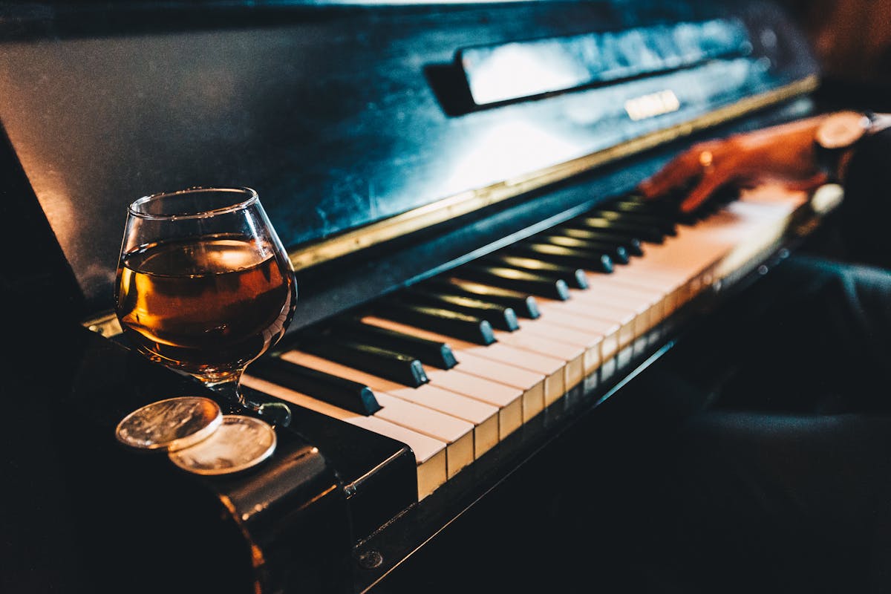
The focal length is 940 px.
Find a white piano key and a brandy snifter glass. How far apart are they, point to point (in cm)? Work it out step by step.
White piano key: at (379, 425), depth ≈ 51.2 cm
Brandy snifter glass: at (204, 285), depth ≈ 43.3 cm
Offset across the image ≈ 10.6 cm
Depth offset = 51.2 - 43.3 = 7.9 cm
Distance = √(offset across the image² + depth offset²) = √(10.6² + 7.9²) = 13.2 cm
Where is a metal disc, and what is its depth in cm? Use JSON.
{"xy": [170, 423], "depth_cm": 41.0}
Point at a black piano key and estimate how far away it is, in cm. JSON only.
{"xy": [364, 357], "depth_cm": 57.1}
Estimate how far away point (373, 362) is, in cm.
56.7
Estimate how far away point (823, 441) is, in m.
0.644
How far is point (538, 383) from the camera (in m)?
0.560
